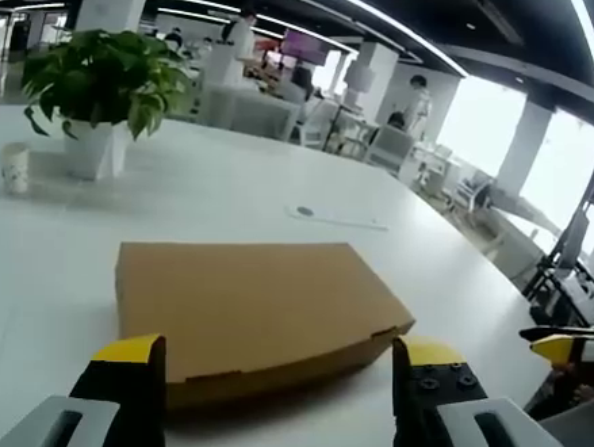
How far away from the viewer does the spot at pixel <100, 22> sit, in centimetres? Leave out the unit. 314.5
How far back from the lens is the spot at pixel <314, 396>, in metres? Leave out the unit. 0.276
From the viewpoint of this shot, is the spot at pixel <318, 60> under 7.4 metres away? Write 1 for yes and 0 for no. 1
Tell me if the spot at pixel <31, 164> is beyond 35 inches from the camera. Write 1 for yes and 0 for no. 0
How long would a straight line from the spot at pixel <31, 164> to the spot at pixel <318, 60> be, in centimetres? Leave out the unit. 345.1
